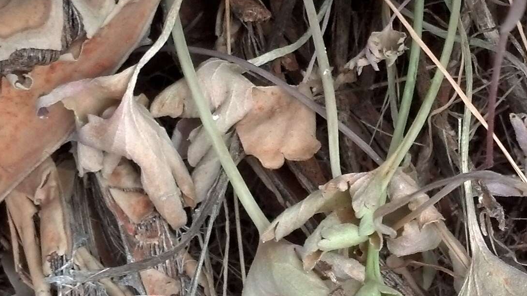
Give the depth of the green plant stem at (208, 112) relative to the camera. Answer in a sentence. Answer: The green plant stem at (208, 112) lies at roughly 21.4 cm from the camera.
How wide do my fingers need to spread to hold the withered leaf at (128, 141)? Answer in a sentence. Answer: The breadth of the withered leaf at (128, 141) is about 1.4 cm.
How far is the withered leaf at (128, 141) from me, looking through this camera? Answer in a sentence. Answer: The withered leaf at (128, 141) is at a depth of 20.9 cm.
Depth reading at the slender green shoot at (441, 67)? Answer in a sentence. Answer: The range from the camera to the slender green shoot at (441, 67) is 20.5 cm.
